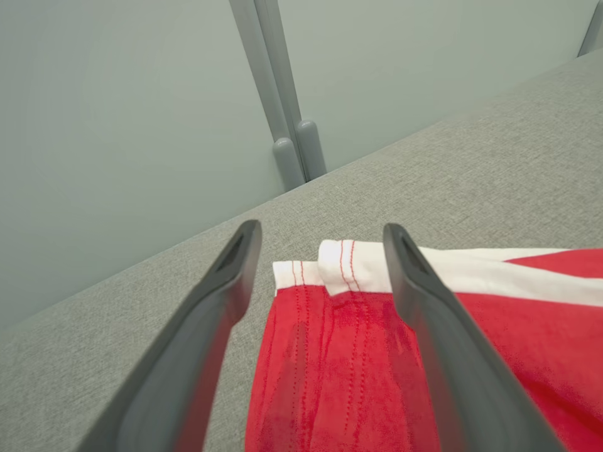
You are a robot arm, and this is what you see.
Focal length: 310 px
Input: Compare the depth of the spot at (x=566, y=78) and the spot at (x=369, y=198); which is closer to the camera?
Output: That would be the spot at (x=369, y=198).
Input: Quick one: how much further out is the grey post near (x=287, y=125) than the spot at (x=311, y=204)?
Output: Looks like 11.2in.
Input: Find the depth of the spot at (x=515, y=262).
Output: Roughly 6.0in.
Input: How much more distant from the viewpoint is the spot at (x=198, y=83) than the spot at (x=434, y=220)?
Output: 8.2in, approximately.
Input: Has the spot at (x=468, y=223) got more than 10in of space between it and the camera? (Y/N)
Output: N
Input: How much distance lies between the spot at (x=311, y=204) and the spot at (x=468, y=223), point to point?
Output: Roughly 4.2in in a straight line.
